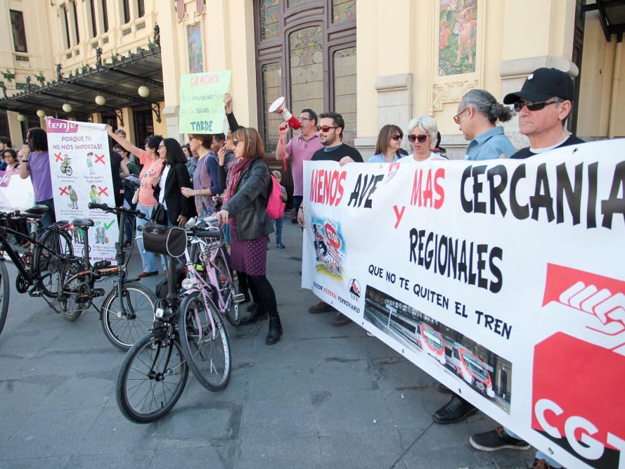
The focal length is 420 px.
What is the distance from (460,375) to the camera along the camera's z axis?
7.66ft

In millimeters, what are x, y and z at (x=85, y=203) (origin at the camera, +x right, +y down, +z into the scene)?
(-2939, -400, 5576)

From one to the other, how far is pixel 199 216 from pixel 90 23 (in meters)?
18.7

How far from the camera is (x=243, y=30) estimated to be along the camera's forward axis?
32.3 feet

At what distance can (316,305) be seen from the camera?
4.46 metres

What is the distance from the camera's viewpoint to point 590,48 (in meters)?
7.92

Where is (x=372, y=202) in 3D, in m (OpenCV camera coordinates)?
(0.45, -0.23, 3.09)

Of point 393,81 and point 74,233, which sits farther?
point 393,81

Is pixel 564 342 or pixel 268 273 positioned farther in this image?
pixel 268 273

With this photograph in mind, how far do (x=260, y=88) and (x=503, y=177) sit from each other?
29.8 ft

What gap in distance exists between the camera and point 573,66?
601 centimetres

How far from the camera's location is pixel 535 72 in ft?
7.38

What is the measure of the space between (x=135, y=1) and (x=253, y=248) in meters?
16.3

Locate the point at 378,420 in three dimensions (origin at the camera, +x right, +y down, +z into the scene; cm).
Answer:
(42, 116, 264)

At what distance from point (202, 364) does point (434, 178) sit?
2.03 metres

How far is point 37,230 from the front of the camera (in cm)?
475

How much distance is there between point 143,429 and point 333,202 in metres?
2.18

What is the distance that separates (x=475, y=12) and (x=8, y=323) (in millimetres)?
7327

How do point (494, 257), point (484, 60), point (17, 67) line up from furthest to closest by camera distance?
point (17, 67) > point (484, 60) > point (494, 257)

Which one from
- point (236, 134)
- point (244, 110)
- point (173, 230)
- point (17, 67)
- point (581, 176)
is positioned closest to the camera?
point (581, 176)

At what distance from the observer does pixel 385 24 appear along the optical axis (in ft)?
23.6

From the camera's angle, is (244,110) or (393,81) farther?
(244,110)

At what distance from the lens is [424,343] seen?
2.59 m
